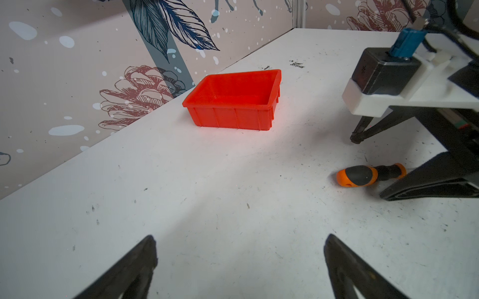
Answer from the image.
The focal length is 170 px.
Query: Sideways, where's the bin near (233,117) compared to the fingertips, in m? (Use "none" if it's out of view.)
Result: Left 0.006 metres.
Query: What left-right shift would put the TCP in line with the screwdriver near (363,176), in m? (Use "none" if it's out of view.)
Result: Right 0.161 metres.
